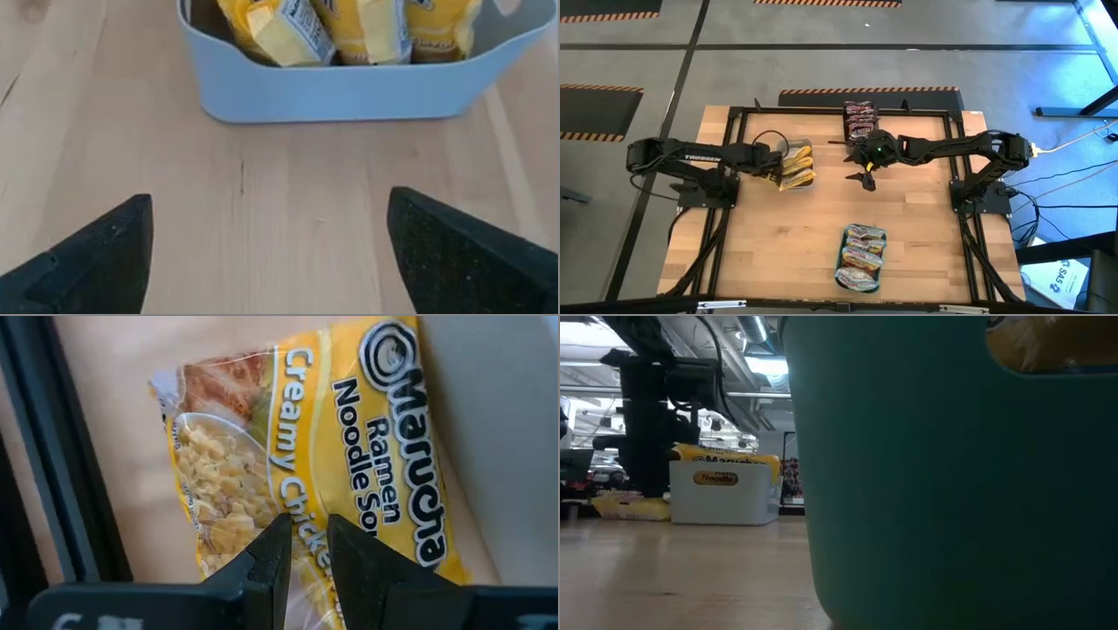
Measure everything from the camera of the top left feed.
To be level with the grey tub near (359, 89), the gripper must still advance 0.147 m.
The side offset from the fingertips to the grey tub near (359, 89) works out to 0.065 m right.
